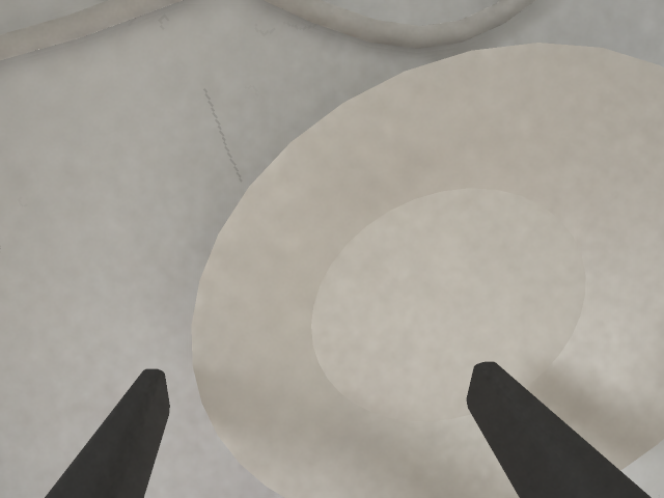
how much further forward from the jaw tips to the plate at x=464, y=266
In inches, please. About 0.8 inches along the axis.
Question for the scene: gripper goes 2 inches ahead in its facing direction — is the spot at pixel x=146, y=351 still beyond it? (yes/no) no
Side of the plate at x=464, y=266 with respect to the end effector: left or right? The answer is right.
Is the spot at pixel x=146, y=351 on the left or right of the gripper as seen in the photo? Confirmed: left.
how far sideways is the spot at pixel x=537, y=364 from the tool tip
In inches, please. 2.8 inches to the right or so.
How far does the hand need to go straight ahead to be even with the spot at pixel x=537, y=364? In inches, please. Roughly 0.9 inches.
